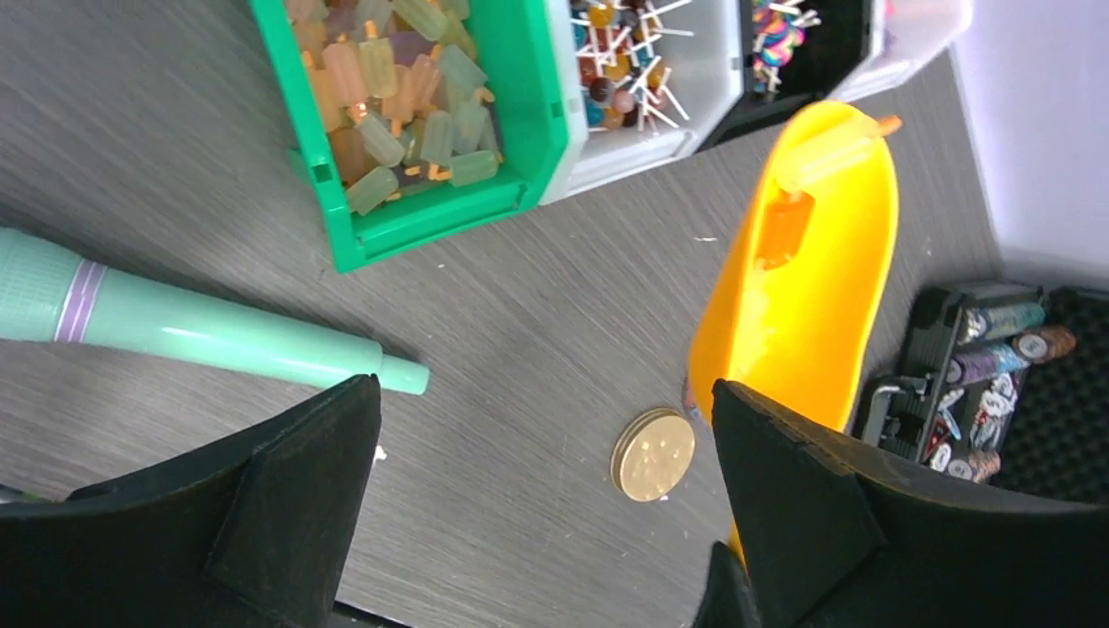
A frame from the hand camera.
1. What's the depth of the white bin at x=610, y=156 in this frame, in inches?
Approximately 13.2 in.
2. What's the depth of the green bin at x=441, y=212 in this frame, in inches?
Approximately 11.4 in.
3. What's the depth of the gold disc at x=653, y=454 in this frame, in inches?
Approximately 19.0 in.
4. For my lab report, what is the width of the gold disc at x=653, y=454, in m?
Best guess: 0.082 m.
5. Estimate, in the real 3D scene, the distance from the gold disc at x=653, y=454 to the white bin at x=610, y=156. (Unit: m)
Roughly 0.264 m.
